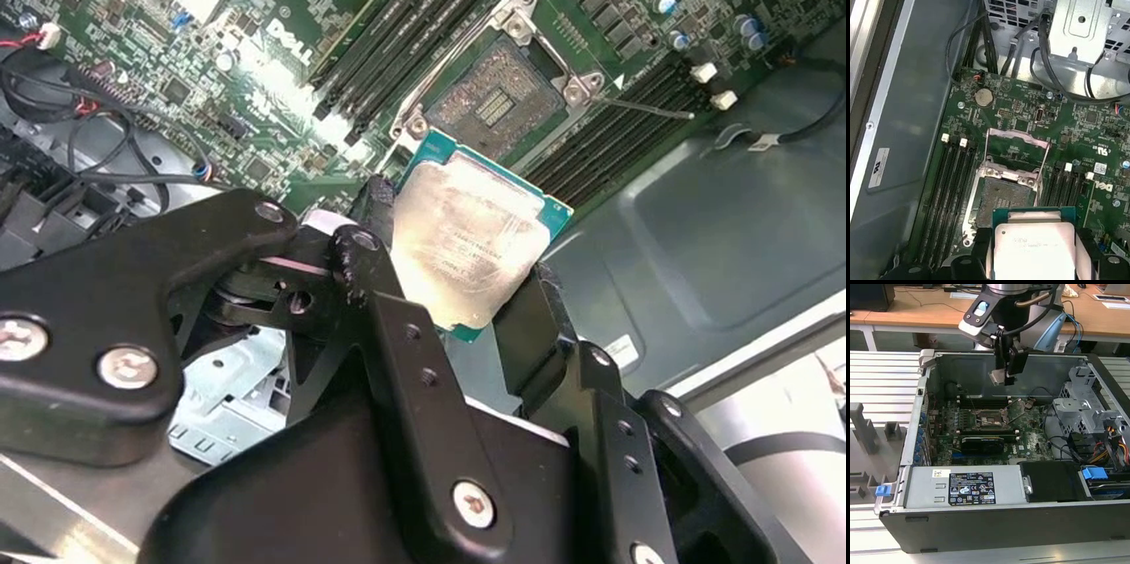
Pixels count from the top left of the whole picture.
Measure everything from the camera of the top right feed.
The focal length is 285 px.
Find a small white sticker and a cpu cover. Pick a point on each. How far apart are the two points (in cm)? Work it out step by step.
Small white sticker: pixel (878, 162), depth ≈ 20.6 cm
Cpu cover: pixel (1019, 136), depth ≈ 31.9 cm
Offset across the image ≈ 10.4 cm
Depth offset = 31.9 - 20.6 = 11.3 cm
Straight-line distance = √(offset across the image² + depth offset²) = √(10.4² + 11.3²) = 15.4 cm
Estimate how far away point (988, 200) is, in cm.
31.2
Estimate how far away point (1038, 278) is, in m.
0.15
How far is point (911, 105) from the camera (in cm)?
22.7
